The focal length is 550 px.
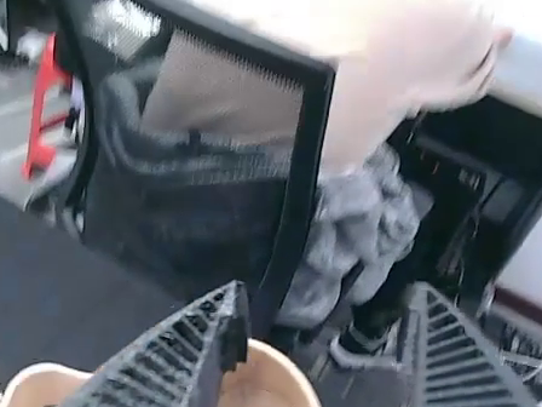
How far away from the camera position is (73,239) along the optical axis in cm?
56.3

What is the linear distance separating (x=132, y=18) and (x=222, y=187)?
0.765ft

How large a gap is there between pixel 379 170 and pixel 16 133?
1.806 metres

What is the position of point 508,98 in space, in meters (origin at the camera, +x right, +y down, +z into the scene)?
(0.560, -0.246, 1.286)

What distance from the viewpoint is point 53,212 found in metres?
1.013

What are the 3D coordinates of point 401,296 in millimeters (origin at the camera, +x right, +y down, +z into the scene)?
(344, 245, 1448)

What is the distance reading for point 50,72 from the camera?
1.850 m

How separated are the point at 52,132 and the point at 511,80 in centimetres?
165.4

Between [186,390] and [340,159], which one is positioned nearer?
[186,390]

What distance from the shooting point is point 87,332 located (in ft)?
1.573

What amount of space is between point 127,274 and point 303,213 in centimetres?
26.7

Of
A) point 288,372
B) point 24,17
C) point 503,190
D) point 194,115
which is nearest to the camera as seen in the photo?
point 288,372

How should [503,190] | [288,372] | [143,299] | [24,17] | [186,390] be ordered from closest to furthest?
[186,390] < [288,372] < [143,299] < [503,190] < [24,17]

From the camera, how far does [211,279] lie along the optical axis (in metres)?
0.848

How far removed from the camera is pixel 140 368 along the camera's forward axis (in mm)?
100

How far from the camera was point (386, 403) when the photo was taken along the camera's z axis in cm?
146.7

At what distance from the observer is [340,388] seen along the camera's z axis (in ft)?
4.811

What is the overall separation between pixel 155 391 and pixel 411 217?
776 mm

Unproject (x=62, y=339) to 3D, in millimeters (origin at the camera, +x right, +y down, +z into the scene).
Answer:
(-175, 114, 467)

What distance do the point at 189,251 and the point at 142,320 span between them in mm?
314

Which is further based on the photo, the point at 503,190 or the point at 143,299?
the point at 503,190

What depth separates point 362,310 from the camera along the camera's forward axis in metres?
1.485

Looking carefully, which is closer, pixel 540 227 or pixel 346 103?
pixel 346 103
